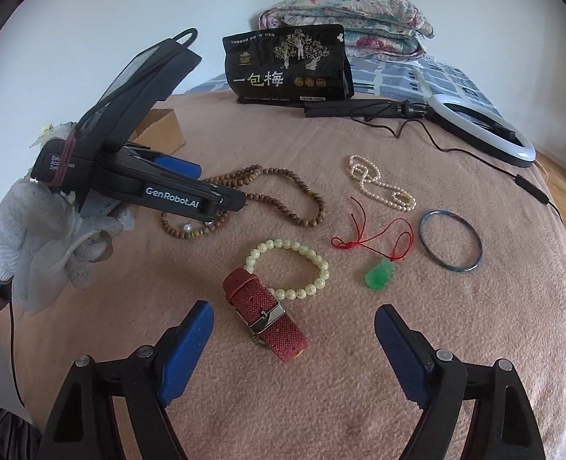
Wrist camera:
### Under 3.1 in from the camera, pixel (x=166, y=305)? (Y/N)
N

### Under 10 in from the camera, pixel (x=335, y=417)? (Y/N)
Y

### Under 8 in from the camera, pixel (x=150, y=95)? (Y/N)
Y

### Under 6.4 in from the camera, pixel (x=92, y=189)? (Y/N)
Y

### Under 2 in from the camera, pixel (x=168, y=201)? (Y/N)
N

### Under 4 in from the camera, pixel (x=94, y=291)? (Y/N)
N

